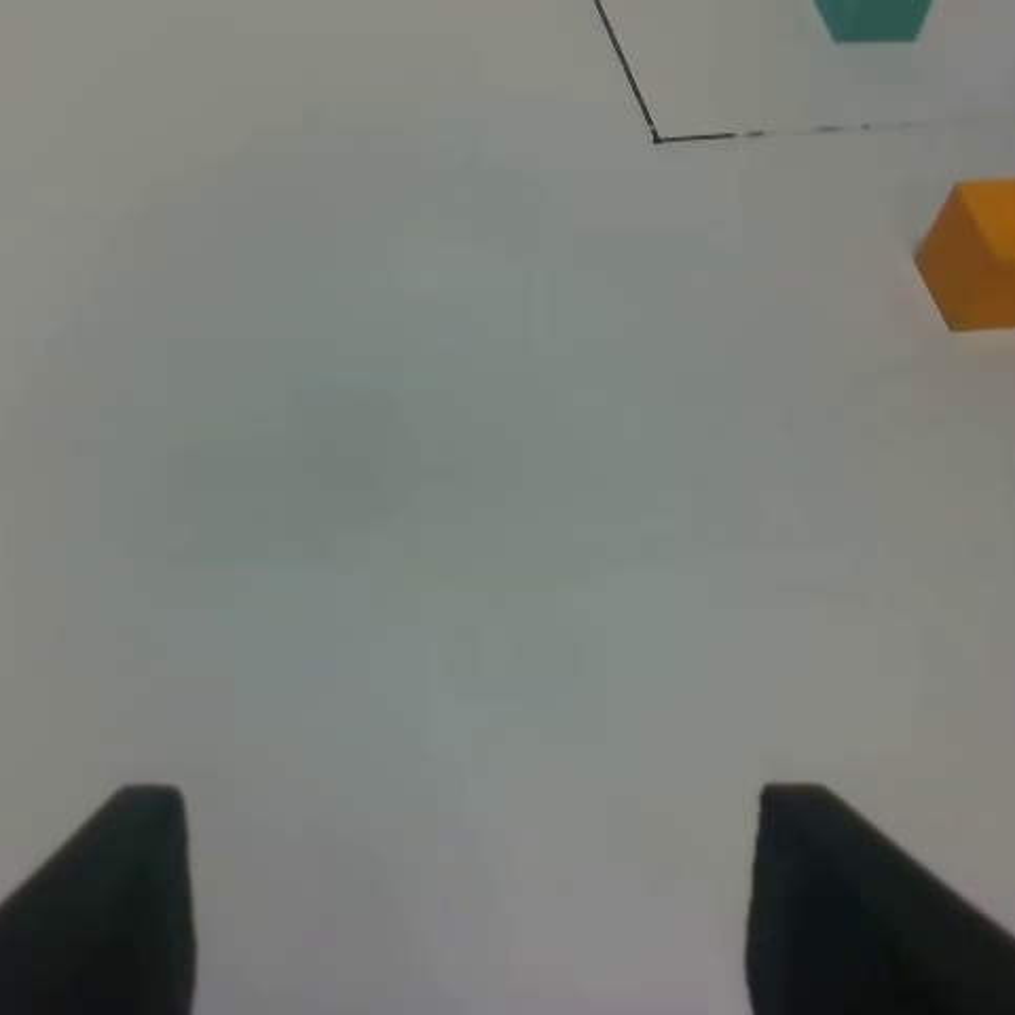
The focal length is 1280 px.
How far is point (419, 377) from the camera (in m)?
0.45
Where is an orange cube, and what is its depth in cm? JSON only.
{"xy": [1009, 252], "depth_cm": 45.2}
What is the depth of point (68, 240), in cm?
48.2
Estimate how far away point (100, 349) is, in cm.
45.2
